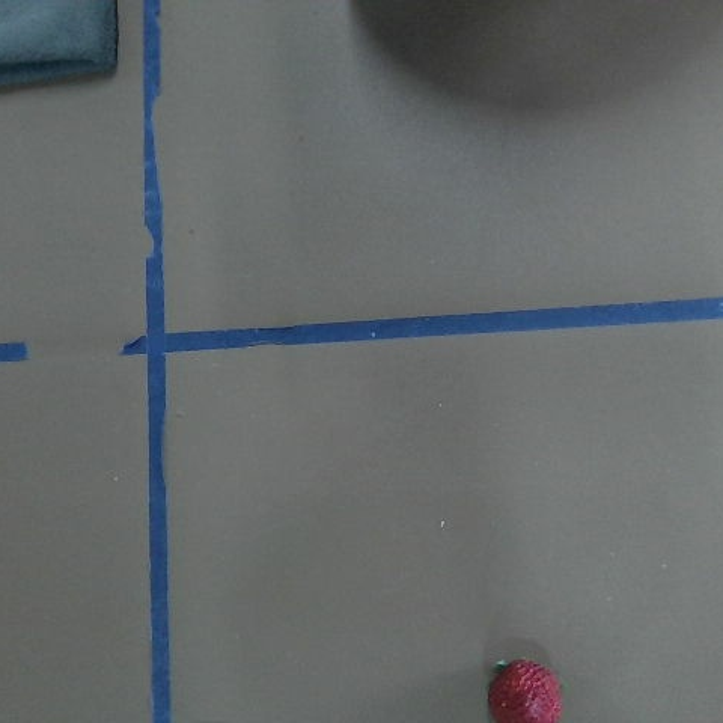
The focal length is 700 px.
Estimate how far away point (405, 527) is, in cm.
33.8
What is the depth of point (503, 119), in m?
0.345
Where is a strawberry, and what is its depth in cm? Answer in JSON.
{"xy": [523, 692], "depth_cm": 30.3}
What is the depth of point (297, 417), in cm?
34.8
